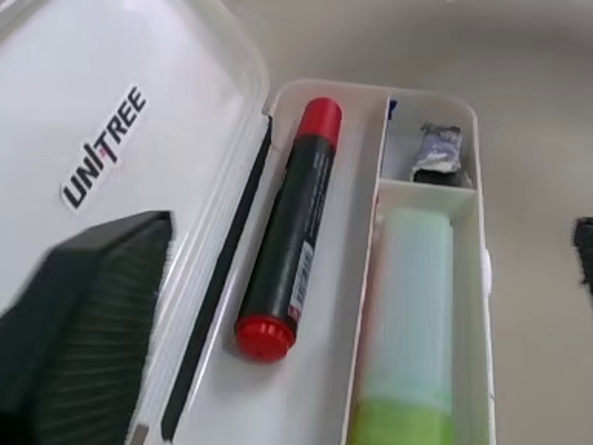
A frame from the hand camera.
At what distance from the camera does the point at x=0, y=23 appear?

roughly 164 millimetres

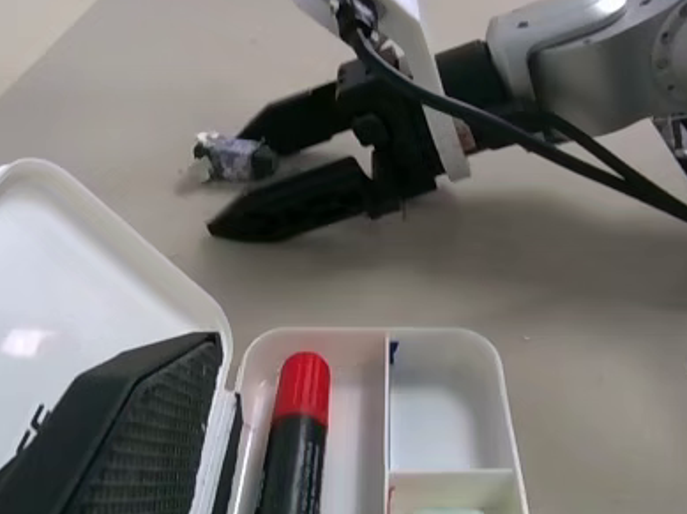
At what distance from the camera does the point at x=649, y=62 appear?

roughly 277 millimetres

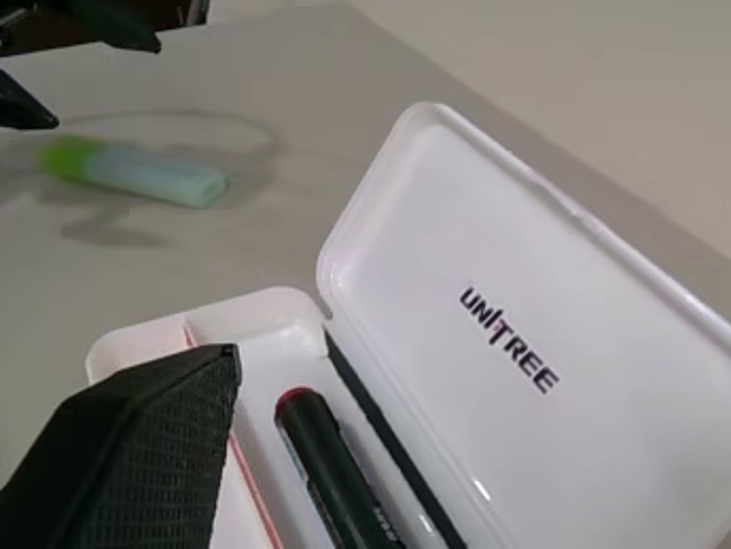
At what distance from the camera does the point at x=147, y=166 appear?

roughly 467 millimetres

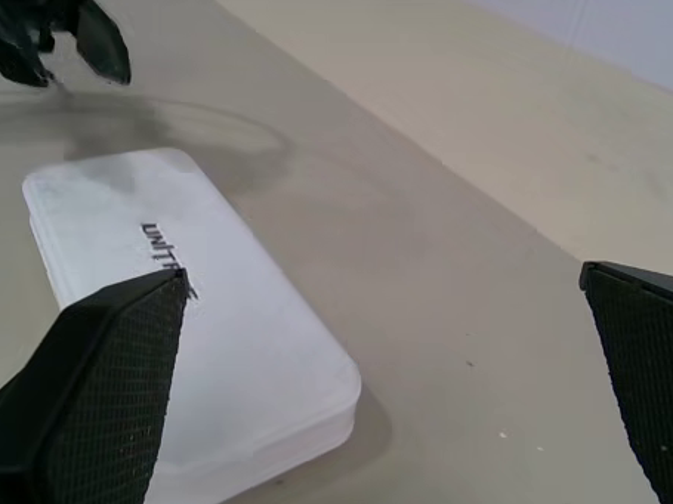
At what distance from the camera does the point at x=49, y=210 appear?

roughly 277 millimetres

